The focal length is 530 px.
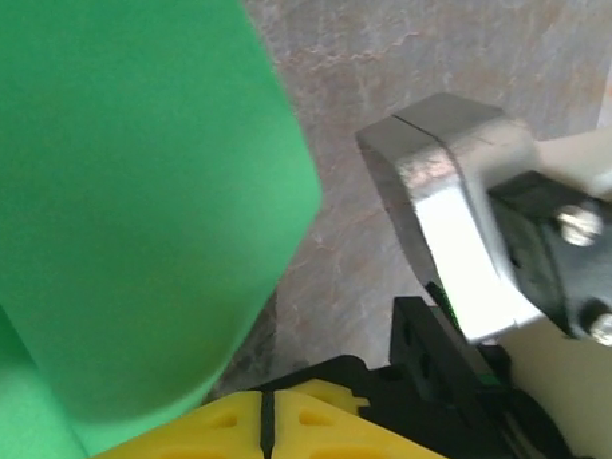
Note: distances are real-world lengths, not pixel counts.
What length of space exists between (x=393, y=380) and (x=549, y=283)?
0.063m

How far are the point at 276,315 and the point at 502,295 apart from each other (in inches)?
3.01

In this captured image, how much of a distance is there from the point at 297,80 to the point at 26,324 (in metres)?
0.090

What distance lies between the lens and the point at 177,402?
12.1cm

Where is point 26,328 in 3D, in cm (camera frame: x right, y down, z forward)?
(-4.9, 1.7, 8.8)

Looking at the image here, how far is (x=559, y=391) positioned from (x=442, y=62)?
0.451 ft

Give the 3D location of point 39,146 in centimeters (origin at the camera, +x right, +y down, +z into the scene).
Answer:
(-4.4, -1.4, 8.3)

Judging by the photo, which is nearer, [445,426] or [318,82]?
[445,426]

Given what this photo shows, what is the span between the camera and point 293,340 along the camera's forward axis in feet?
0.559

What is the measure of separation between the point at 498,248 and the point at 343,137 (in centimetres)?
8.1

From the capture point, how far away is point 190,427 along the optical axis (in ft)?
0.247

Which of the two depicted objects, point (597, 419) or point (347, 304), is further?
point (347, 304)

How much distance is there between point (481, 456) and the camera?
0.348ft

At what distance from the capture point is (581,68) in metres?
0.413

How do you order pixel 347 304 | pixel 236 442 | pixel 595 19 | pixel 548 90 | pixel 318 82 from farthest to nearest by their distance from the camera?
pixel 595 19
pixel 548 90
pixel 347 304
pixel 318 82
pixel 236 442

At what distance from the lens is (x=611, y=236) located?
82 millimetres

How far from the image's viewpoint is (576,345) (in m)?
0.106

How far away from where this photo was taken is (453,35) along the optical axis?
21.2cm

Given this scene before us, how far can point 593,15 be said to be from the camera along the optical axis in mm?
403

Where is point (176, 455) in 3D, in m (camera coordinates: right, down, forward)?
(-0.017, 0.030, 0.069)

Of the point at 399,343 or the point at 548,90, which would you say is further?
the point at 548,90

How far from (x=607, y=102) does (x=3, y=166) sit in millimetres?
621

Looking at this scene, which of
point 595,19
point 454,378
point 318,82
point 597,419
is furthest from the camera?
point 595,19
